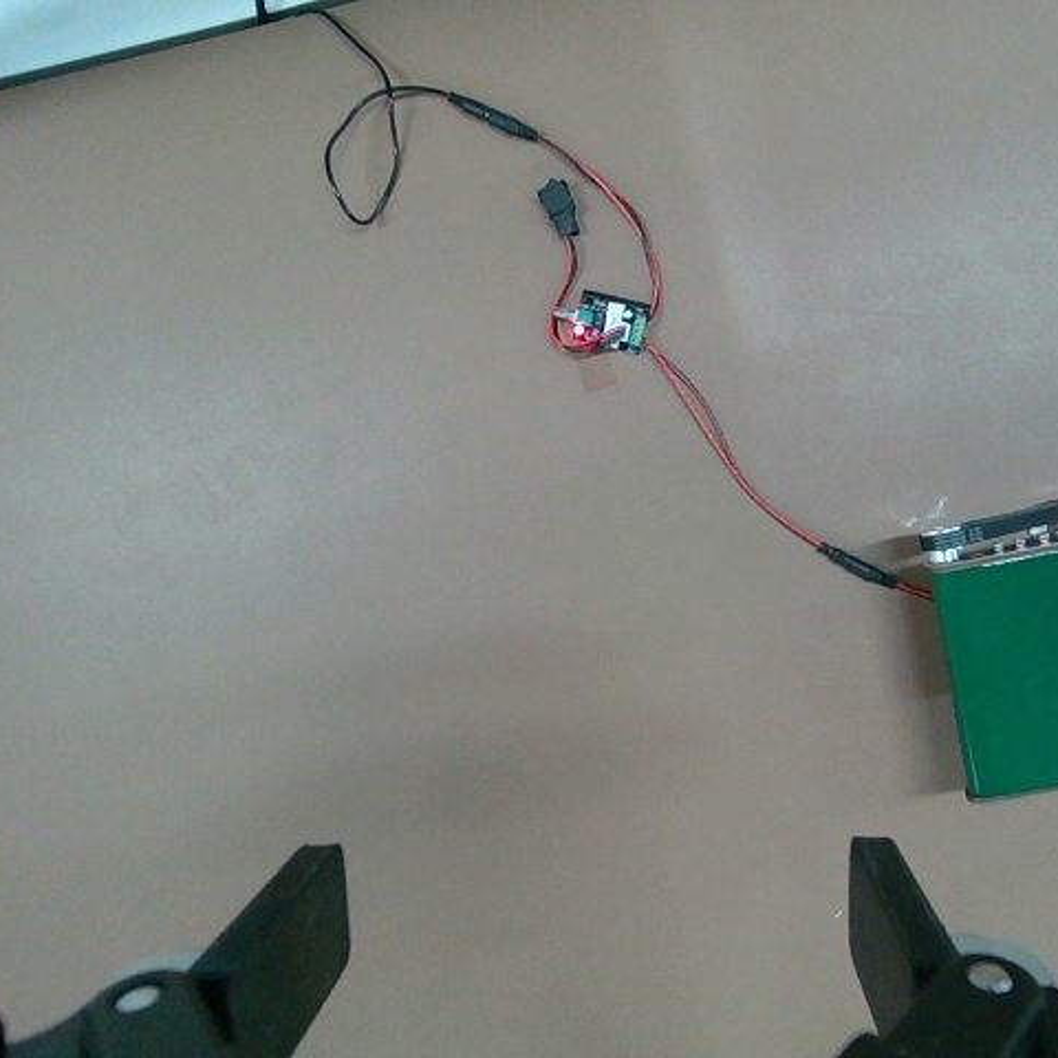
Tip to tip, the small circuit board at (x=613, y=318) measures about 2.0 inches.
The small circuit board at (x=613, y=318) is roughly 1.4 inches across.
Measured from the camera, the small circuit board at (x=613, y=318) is 23.2 inches away.
